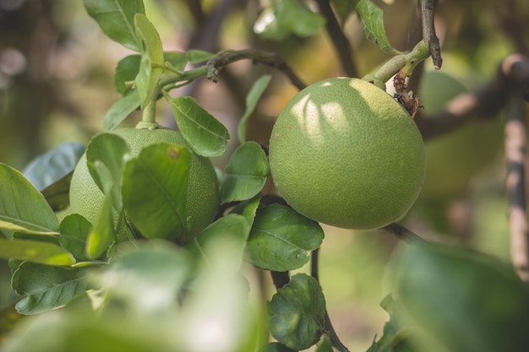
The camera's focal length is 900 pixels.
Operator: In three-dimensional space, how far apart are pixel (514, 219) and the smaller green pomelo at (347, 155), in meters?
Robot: 0.408
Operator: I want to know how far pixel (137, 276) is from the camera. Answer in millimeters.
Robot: 546
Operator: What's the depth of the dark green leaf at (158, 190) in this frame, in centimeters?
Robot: 71.5
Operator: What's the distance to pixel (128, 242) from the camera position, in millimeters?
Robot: 769
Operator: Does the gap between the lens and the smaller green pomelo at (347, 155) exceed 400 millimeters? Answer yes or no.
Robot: yes
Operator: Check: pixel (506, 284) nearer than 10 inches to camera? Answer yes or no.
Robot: no
